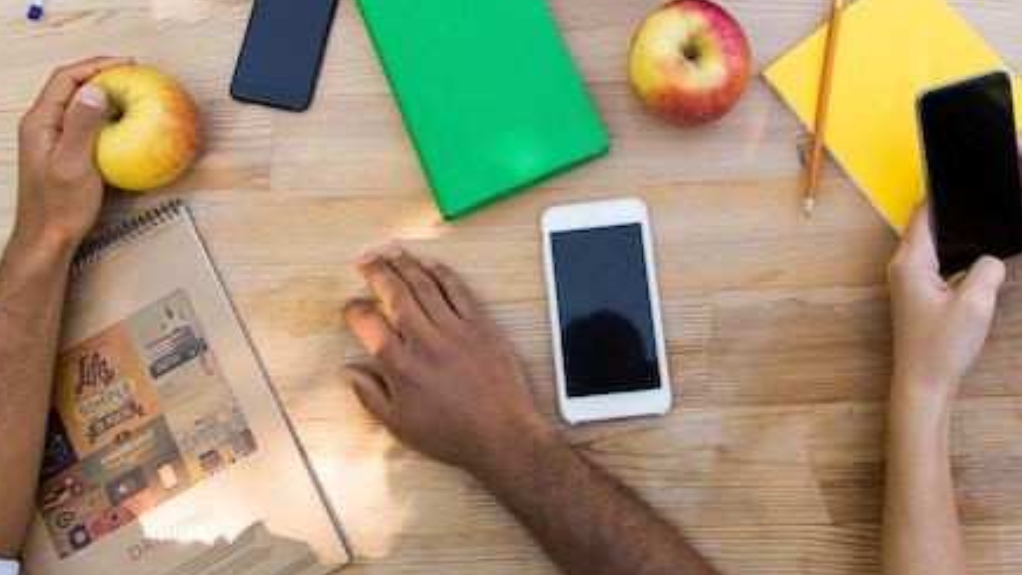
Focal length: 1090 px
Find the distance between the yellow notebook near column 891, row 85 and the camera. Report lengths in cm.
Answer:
84.2 cm
